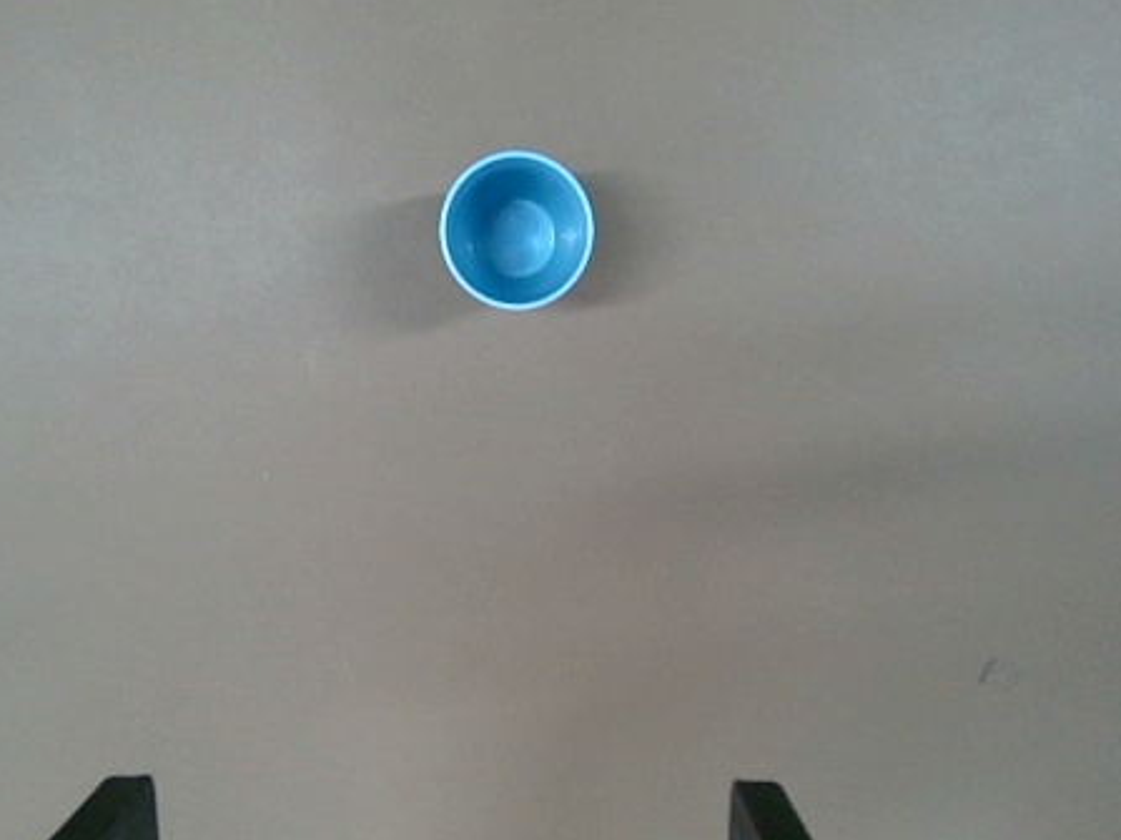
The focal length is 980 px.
1. Do you know how wide the blue cup is (cm)? Number only.
8.5
